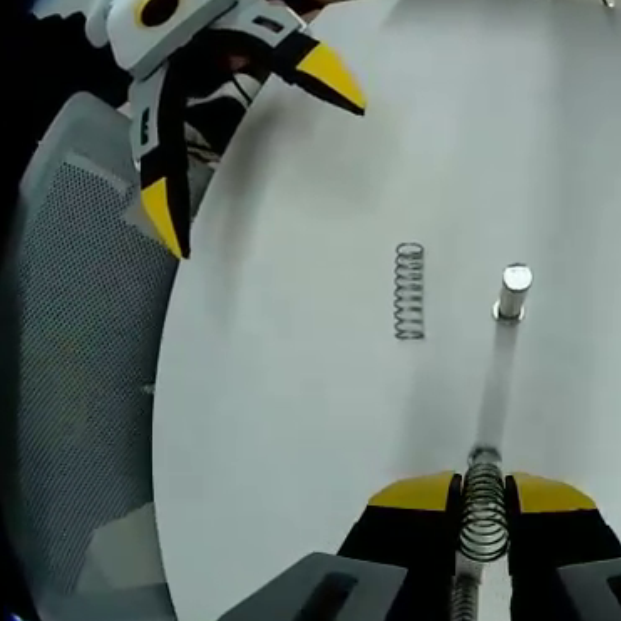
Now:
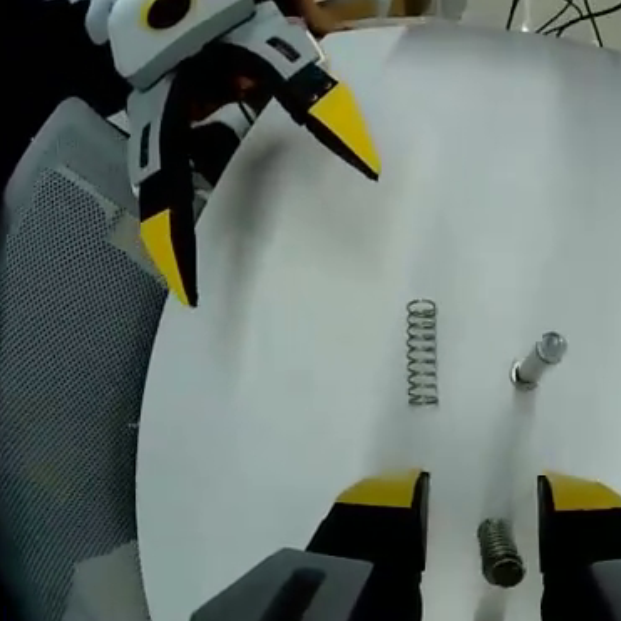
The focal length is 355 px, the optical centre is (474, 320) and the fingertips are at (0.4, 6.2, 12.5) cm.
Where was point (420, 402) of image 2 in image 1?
[406, 336]
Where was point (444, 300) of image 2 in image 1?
[431, 242]
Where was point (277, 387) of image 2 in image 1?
[276, 329]
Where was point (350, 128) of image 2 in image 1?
[336, 76]
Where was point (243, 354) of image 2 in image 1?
[246, 301]
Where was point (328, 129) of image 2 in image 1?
[315, 78]
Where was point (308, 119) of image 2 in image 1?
[297, 75]
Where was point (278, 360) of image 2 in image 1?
[278, 304]
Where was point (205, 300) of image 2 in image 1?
[205, 255]
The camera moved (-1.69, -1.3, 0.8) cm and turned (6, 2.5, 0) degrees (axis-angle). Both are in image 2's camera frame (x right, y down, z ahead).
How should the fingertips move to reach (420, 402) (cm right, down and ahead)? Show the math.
Match in image 1: (406, 336)
Lens distortion: small
With the camera's turn undone = (406, 336) rotated by (-6, -2.5, 0) degrees = (389, 374)
Disparity in x = 389 - 420 = -31 px
Pixels from centre = 389 - 474 = -85 px
Depth = (focal length · move right - pixels from centre · move ahead) / disparity = (355 · (-1.69) - (-85) · 0.8) / (-31) = (-599.95 - (-68)) / (-31) = -531.95 / (-31) = 17.2 cm
Right of the camera ≈ -2.7 cm
Down from the camera ≈ 4.1 cm
From the fingertips = (right, down, depth) - fingertips = (-2.7, 4.1, 17.2) - (0.4, 6.2, 12.5) = (-3.1, -2.1, 4.7) cm
Between the fingers? no
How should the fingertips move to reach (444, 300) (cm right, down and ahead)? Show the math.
Match in image 1: (431, 242)
Lens distortion: small
With the camera's turn undone = (431, 242) rotated by (-6, -2.5, 0) degrees = (416, 280)
Disparity in x = 416 - 444 = -28 px
Pixels from centre = 416 - 474 = -58 px
Depth = (focal length · move right - pixels from centre · move ahead) / disparity = (355 · (-1.69) - (-58) · 0.8) / (-28) = (-599.95 - (-46.4)) / (-28) = -553.55 / (-28) = 19.8 cm
Right of the camera = (x - centre x) · depth / focal length = (444 - 474) · 19.8 / 355 = -1.7 cm
Down from the camera = (y - centre y) · depth / focal length = (300 - 320) · 19.8 / 355 = -1.1 cm
From the fingertips = (right, down, depth) - fingertips = (-1.7, -1.1, 19.8) - (0.4, 6.2, 12.5) = (-2.1, -7.3, 7.3) cm
Between the fingers? no
